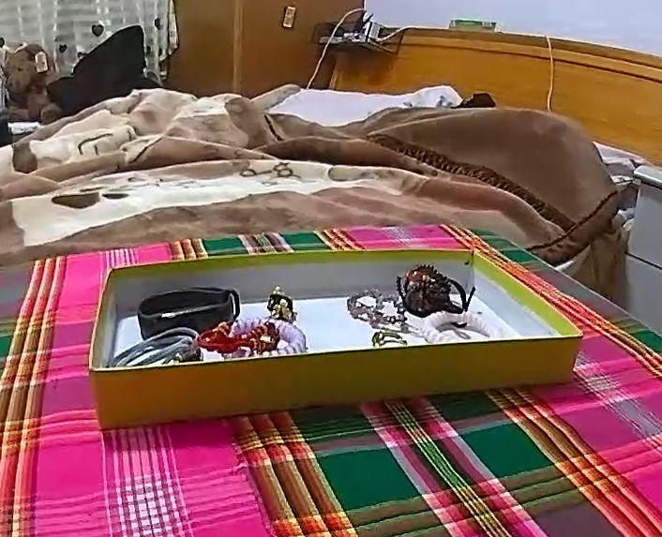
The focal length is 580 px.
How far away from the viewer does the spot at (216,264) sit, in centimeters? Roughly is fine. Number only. 41
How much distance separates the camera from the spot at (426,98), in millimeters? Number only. 1763
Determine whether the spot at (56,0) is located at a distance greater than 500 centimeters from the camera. no
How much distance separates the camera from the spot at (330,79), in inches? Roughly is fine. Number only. 90
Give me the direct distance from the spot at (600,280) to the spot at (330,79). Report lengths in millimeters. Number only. 1597
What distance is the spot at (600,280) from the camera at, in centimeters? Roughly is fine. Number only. 99
